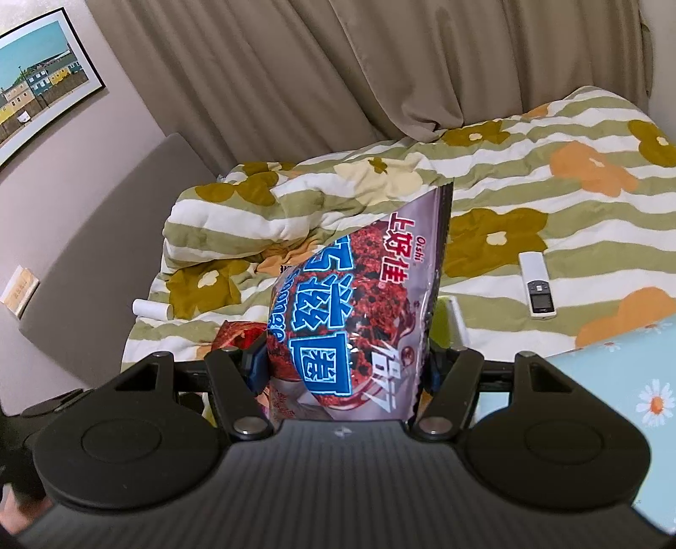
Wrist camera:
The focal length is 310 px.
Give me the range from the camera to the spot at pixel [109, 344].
0.814 m
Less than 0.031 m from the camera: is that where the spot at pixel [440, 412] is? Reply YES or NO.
NO
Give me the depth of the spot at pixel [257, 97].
1.005 m
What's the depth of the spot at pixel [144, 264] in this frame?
1.026 m
